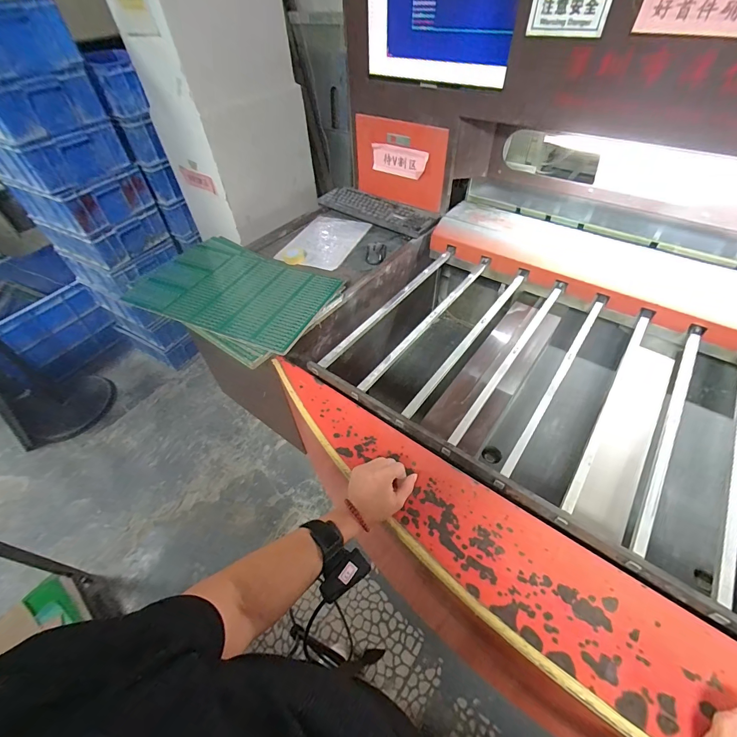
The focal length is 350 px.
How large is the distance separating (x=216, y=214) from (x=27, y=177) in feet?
2.204

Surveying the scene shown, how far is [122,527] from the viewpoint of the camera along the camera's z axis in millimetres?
1417

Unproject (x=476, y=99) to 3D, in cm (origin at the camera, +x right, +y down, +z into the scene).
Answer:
(27.1, -67.7, 89.4)

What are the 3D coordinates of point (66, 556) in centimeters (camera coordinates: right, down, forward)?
(-110.8, 69.2, 130.3)

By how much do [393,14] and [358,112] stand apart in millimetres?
246

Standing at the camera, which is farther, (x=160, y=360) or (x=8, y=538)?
(x=160, y=360)

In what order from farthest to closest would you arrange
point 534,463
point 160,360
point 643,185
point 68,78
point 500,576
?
point 160,360
point 68,78
point 643,185
point 534,463
point 500,576

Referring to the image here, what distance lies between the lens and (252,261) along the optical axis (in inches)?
40.57

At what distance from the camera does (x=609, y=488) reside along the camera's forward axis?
2.233 feet

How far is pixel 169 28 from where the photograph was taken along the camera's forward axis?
1078 millimetres

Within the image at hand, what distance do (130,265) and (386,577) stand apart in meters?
1.761

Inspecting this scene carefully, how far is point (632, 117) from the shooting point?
2.467 feet

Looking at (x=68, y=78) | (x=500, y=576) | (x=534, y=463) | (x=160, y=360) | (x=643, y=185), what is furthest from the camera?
(x=160, y=360)

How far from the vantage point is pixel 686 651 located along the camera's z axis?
0.431 m

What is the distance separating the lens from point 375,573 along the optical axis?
124.8 centimetres

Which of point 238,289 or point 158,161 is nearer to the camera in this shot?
point 238,289

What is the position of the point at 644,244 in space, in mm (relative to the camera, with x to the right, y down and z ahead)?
(802, -362, 1032)

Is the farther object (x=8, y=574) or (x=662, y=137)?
(x=8, y=574)

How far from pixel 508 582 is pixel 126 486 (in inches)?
65.08

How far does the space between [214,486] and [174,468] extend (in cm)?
22.3

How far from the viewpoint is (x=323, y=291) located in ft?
3.008

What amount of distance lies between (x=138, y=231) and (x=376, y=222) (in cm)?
117.5

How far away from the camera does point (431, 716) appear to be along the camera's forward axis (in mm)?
1028
